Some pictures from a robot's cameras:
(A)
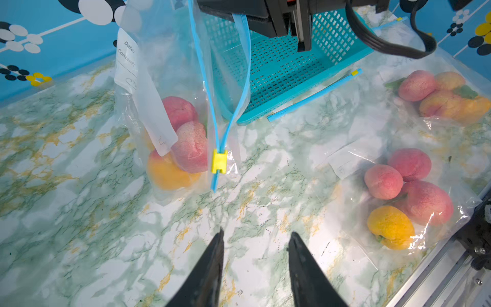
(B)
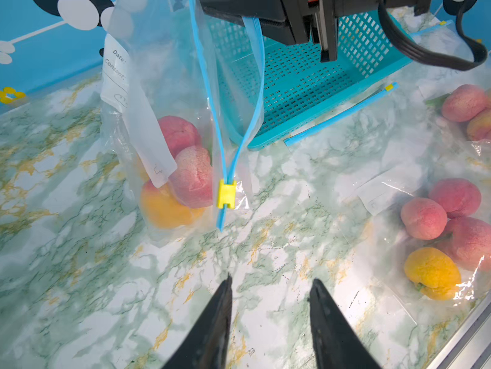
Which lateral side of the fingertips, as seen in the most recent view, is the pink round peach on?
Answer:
right
